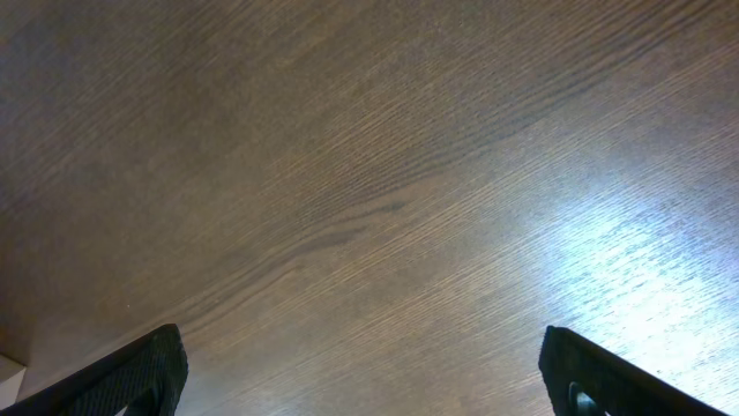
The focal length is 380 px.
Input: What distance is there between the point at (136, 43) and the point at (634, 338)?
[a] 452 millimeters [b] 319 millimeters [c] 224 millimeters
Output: [a]
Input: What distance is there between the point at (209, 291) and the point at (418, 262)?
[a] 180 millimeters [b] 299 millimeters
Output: [a]
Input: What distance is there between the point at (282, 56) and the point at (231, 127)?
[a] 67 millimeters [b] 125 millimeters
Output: [a]
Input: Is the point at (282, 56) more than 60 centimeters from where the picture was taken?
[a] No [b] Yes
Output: [a]
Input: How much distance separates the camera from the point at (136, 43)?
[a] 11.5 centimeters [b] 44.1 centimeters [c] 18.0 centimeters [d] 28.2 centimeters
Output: [d]
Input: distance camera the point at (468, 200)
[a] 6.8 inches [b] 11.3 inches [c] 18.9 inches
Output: [b]
